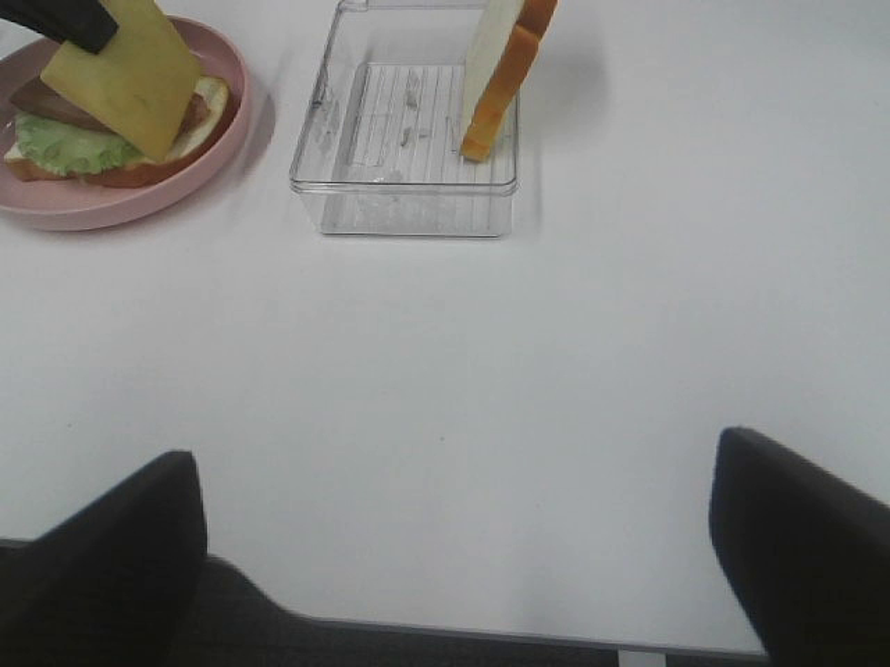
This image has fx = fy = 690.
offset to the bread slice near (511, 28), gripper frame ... Right 2 inches, up 3 inches, forward 12 inches
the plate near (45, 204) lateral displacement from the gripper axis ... Left 10 inches
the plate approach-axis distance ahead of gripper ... 14 inches
